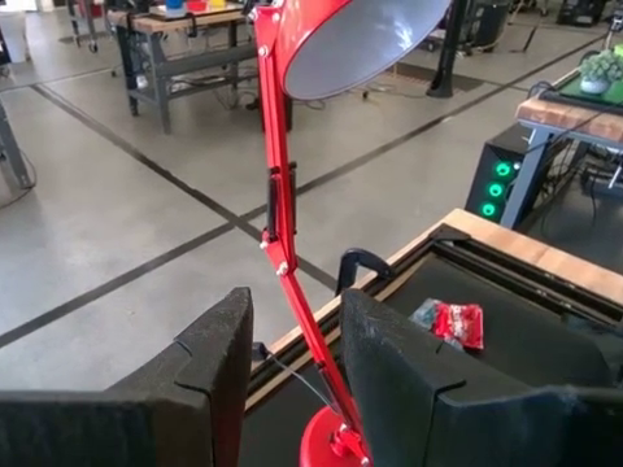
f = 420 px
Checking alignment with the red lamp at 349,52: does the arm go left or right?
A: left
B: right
B
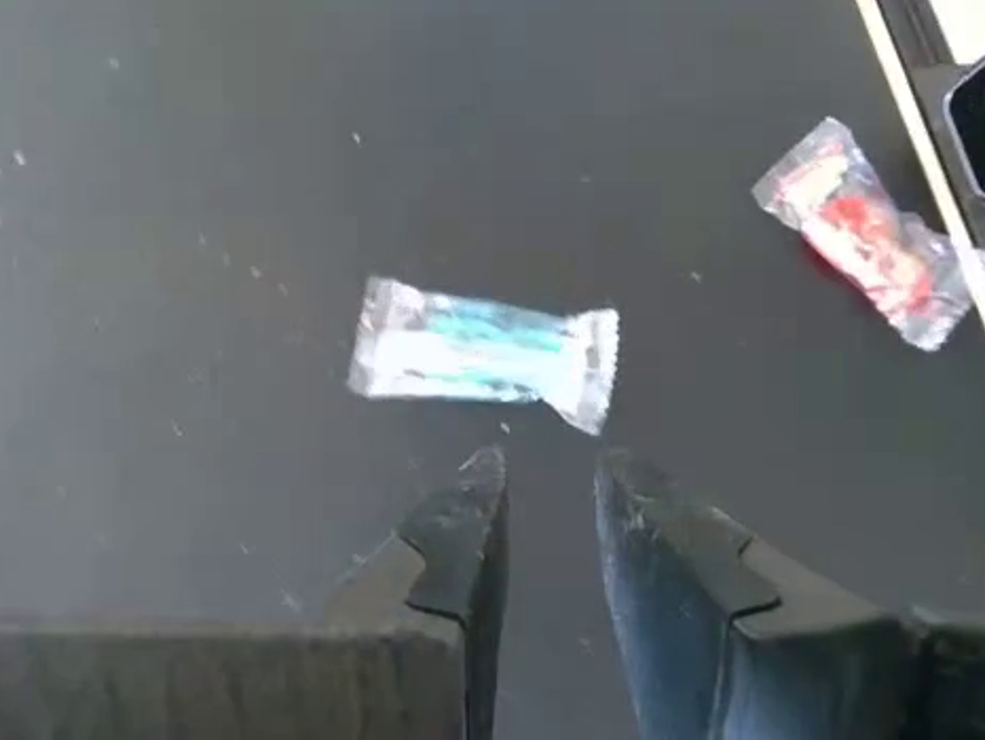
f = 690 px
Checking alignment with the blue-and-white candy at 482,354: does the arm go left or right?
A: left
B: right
A
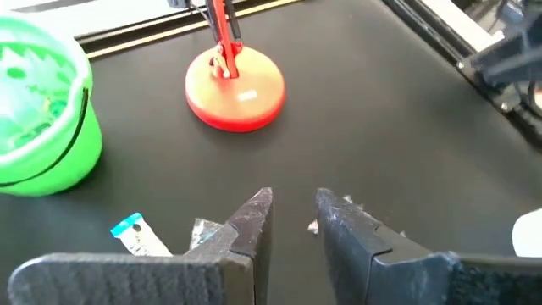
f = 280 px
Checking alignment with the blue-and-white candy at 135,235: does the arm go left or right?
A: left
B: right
A
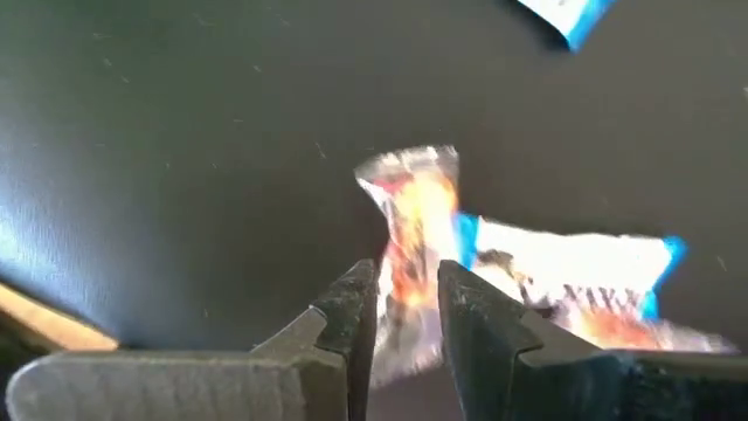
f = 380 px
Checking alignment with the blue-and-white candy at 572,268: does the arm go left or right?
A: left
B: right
B
